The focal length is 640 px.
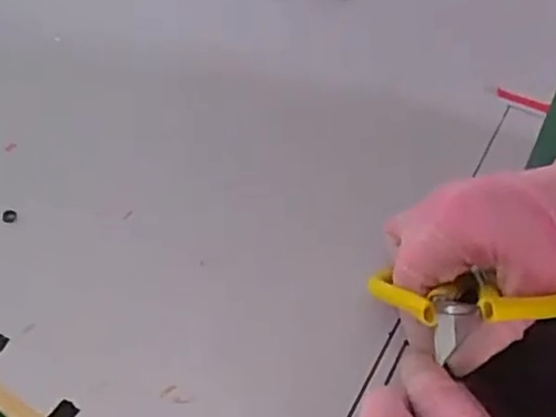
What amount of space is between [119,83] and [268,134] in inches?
5.60

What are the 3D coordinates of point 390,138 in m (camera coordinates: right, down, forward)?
(0.103, -0.066, 0.599)

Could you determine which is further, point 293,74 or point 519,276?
point 293,74

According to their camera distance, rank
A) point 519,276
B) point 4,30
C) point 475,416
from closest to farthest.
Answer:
point 475,416, point 519,276, point 4,30

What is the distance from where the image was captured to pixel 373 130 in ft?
1.947

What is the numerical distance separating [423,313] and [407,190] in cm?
35.4

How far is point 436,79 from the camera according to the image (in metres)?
0.853

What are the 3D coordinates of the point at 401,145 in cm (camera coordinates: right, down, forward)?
(11.3, -5.9, 60.4)

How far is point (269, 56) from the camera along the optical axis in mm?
757

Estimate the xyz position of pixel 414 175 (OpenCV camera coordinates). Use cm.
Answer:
(12.8, -3.2, 62.1)

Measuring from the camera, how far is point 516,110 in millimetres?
555

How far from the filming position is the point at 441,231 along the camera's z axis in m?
0.312

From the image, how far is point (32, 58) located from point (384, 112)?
0.315 m

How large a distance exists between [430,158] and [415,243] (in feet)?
1.026

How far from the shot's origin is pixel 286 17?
710 millimetres

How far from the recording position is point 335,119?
57.8 centimetres

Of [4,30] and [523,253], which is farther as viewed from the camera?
[4,30]

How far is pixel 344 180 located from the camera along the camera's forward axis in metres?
0.619

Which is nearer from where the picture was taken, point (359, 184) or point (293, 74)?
point (359, 184)

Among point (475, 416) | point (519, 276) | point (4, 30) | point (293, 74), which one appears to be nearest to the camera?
point (475, 416)

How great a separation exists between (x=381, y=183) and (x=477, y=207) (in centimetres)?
31.6

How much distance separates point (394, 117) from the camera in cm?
58.7

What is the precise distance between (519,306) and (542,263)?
0.105ft
